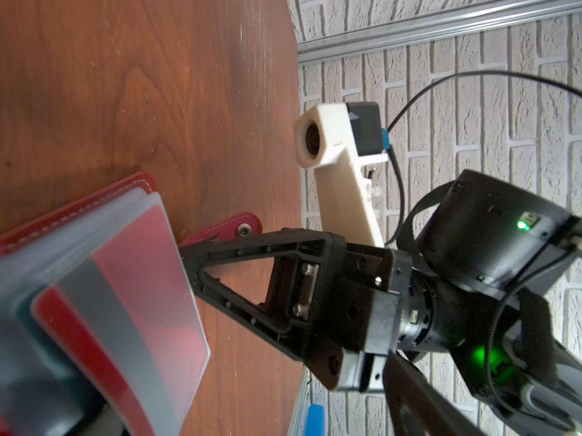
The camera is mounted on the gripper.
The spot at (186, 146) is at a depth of 5.6 in.
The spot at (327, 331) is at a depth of 5.0 in.
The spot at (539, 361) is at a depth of 6.2 in.
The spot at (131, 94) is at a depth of 4.1 in.
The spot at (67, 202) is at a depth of 3.0 in.
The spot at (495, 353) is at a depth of 6.7 in.
